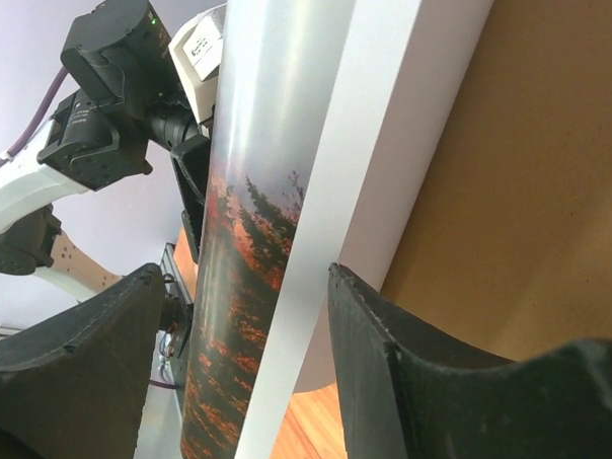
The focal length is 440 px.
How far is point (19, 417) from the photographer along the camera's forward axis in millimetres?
58

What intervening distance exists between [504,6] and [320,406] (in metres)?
0.306

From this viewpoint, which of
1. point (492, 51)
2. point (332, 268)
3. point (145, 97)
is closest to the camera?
point (332, 268)

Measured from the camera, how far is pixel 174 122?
0.991ft

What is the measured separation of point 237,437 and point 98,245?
0.939m

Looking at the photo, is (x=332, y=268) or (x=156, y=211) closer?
(x=332, y=268)

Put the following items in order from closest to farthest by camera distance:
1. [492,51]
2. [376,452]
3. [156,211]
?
1. [376,452]
2. [492,51]
3. [156,211]

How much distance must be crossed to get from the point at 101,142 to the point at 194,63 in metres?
0.138

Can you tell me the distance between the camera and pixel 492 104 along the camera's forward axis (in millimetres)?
260

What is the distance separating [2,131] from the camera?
2.804 feet

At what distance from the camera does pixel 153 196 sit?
40.35 inches

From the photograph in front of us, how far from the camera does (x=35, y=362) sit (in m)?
0.065

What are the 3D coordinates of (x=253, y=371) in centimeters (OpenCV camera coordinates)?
(-2.2, 5.9, 18.0)

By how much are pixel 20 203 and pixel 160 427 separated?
1.526ft

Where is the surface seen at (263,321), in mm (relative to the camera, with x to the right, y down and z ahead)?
(-17, 36, 170)

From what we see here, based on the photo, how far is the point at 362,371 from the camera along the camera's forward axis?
0.092 metres

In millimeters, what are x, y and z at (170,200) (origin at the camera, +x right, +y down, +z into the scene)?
(-336, -73, 1045)

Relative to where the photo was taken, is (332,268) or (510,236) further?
(510,236)

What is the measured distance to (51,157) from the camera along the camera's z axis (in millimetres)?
335

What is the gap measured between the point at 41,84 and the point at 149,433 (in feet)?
2.425

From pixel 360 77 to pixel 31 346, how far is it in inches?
4.23

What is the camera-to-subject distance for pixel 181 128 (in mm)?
298

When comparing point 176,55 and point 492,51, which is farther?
point 492,51
